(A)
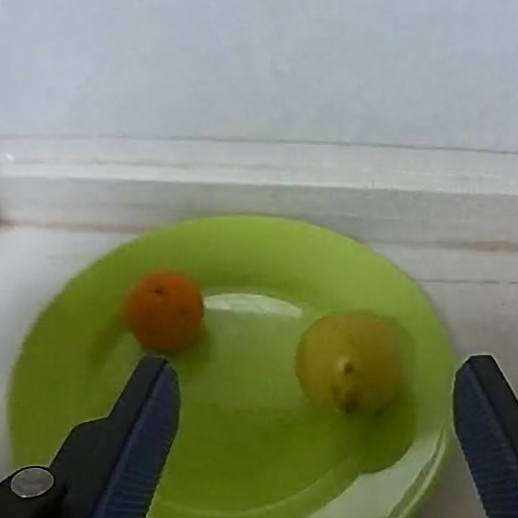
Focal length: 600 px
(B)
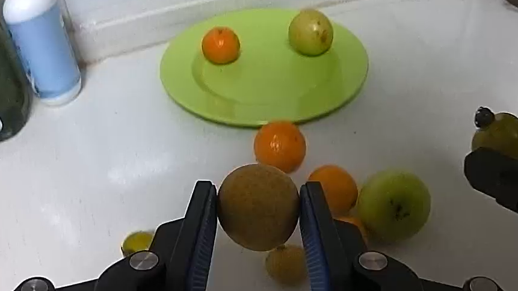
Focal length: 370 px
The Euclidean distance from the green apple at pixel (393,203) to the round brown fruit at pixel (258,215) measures 5.4 inches.
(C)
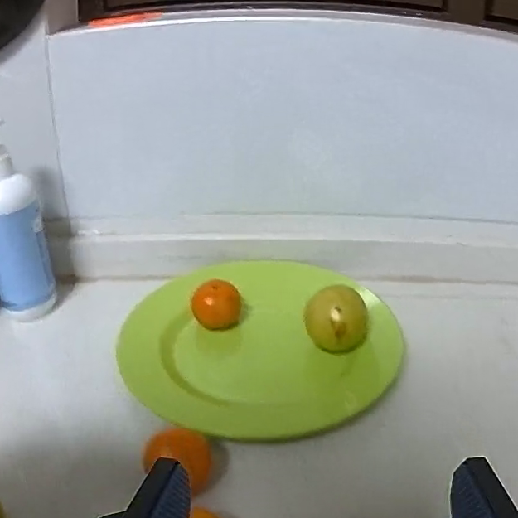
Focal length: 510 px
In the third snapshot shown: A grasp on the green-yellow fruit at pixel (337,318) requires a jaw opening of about 1.9 inches.
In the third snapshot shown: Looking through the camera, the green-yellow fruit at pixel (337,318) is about 14.6 inches away.
